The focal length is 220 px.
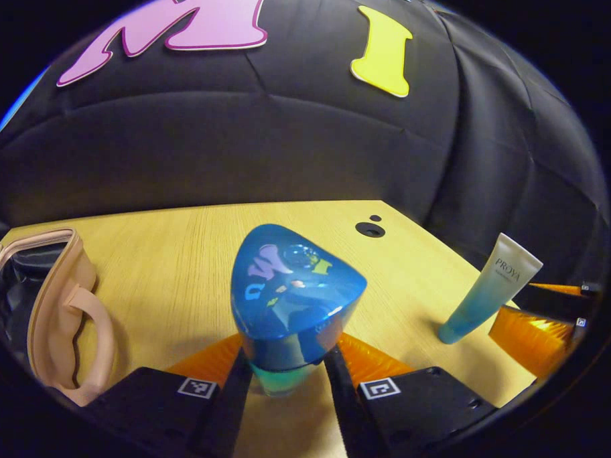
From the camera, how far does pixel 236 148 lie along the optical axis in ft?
0.99

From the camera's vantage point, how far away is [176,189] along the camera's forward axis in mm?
310

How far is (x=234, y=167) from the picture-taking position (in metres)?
0.33

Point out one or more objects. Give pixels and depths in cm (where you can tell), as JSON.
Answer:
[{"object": "blue-capped bottle", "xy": [293, 308], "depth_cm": 6.2}, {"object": "suitcase", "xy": [57, 311]}, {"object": "bench", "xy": [177, 271], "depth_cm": 21.6}]

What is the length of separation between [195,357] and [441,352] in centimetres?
21.3

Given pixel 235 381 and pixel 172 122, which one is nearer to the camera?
pixel 235 381

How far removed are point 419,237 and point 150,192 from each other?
49.0cm

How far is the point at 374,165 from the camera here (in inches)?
16.52

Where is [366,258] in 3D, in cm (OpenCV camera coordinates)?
(8.4, 4.6, 28.1)

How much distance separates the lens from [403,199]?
1.682 feet

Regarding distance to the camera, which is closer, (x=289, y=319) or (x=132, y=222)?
(x=289, y=319)

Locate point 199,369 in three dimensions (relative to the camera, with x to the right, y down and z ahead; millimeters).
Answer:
(-49, 76, 71)

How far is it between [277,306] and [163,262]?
0.23 m

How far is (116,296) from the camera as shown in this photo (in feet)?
0.51

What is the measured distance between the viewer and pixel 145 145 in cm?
23.5

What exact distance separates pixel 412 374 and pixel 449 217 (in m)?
0.63

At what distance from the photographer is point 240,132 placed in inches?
11.32

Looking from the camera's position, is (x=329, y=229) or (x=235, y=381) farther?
(x=329, y=229)
